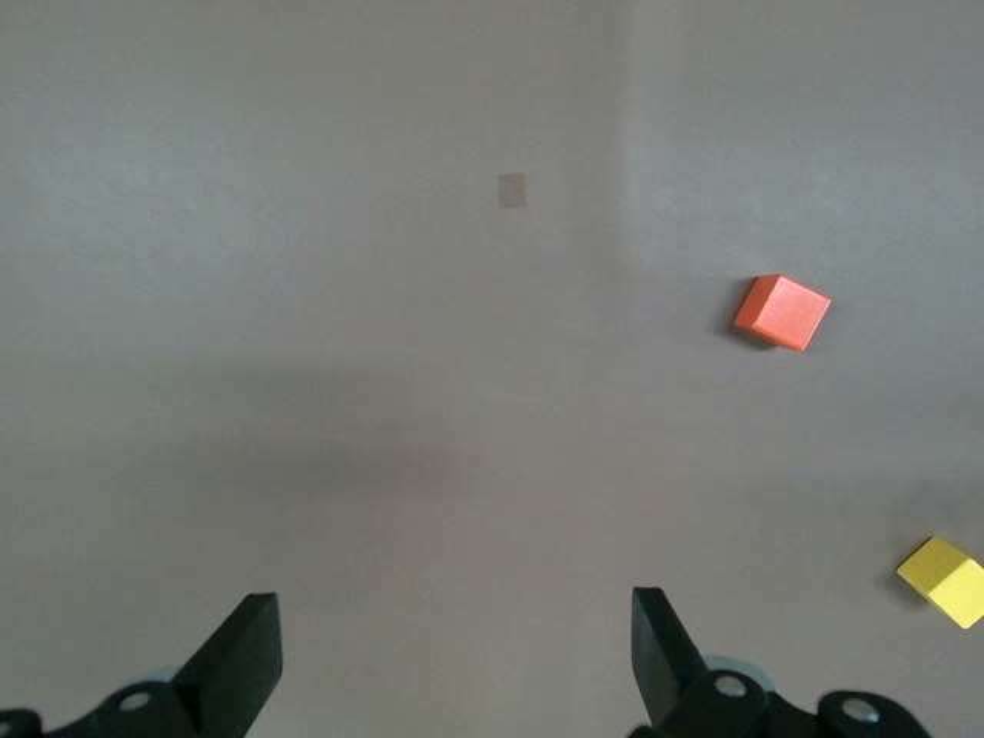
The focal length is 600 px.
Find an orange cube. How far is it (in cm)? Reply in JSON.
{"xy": [780, 311], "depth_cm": 49.1}
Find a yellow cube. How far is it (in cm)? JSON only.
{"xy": [941, 581], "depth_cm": 52.2}
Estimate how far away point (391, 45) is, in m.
0.517
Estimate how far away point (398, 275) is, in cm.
54.8
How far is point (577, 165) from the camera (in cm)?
52.5
